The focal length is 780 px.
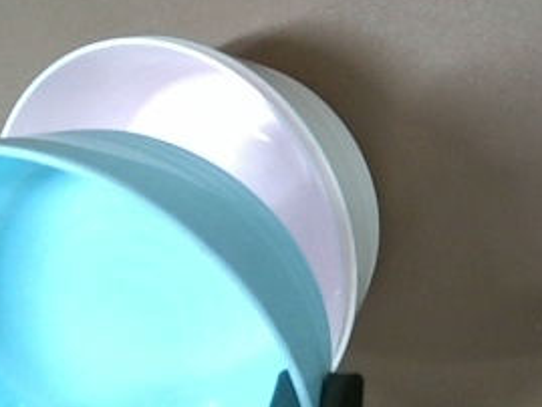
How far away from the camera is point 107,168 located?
14.1 cm

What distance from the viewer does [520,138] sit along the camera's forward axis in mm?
216

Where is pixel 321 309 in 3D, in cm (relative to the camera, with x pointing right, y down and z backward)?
(1.1, 2.1, -16.2)

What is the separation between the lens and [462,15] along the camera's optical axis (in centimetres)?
21.7

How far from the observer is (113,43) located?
0.226 m

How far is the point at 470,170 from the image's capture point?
0.741 feet

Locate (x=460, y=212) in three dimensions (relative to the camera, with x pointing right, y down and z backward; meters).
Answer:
(0.057, 0.003, -0.230)

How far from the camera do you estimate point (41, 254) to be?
0.197m

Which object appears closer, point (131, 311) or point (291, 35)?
point (131, 311)

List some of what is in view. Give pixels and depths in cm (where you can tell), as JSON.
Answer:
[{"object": "whitish outer wall", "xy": [355, 194], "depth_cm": 22.8}, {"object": "pink bowl", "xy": [190, 123]}]

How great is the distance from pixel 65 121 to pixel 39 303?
0.221ft

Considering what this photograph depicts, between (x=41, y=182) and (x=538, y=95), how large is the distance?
132 mm

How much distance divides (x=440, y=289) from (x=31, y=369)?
4.59 inches

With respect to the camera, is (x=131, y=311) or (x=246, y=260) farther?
(x=131, y=311)

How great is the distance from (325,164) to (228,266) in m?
0.086

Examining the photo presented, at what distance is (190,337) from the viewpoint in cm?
19.4

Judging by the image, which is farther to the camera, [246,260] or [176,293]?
[176,293]

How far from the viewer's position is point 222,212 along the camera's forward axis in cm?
14.8
